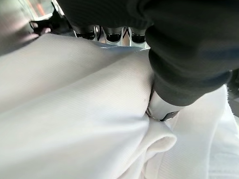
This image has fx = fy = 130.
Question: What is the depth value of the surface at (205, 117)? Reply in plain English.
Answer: From where the picture was taken, the surface at (205, 117) is about 9.9 centimeters away.

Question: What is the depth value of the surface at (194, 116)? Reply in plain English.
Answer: From where the picture was taken, the surface at (194, 116) is about 10.0 centimeters away.

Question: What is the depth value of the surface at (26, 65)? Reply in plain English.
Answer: From where the picture was taken, the surface at (26, 65) is about 9.7 centimeters away.

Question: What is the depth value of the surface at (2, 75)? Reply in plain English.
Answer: From where the picture was taken, the surface at (2, 75) is about 9.5 centimeters away.

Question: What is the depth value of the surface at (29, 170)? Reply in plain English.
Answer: From where the picture was taken, the surface at (29, 170) is about 8.9 centimeters away.

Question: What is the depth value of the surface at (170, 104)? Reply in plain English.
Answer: From where the picture was taken, the surface at (170, 104) is about 6.8 centimeters away.

